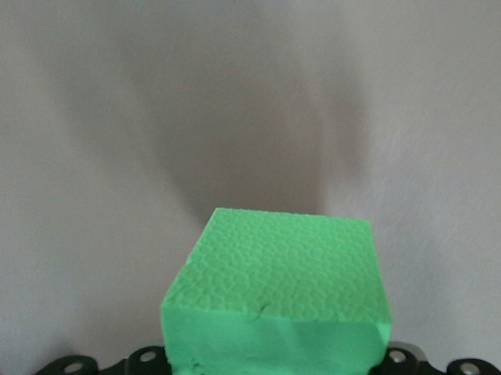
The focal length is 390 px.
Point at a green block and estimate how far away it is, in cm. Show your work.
Position in the image: (276, 312)
Opposite edges: (161, 315), (389, 315)
Size in pixels = 389 - 161 = 228 px
Actual size: about 5.9 cm
Distance from the camera = focal length * actual size / size in pixels = 390 * 5.9 / 228 = 10.1 cm
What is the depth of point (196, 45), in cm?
17.7
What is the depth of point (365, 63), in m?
0.18
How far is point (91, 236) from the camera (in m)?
0.21
